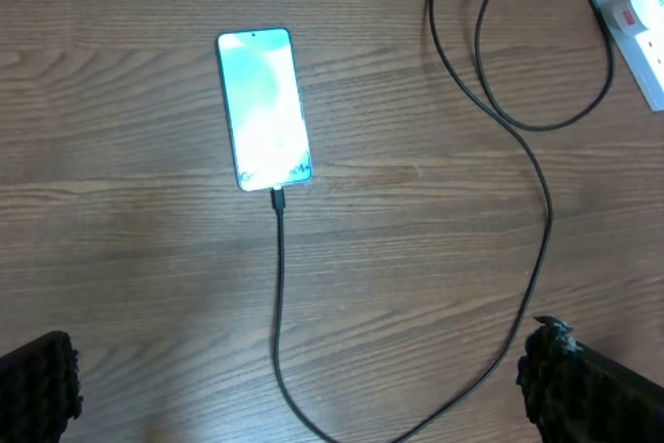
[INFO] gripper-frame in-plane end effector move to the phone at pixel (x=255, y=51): Left: 3 cm, then up: 1 cm.
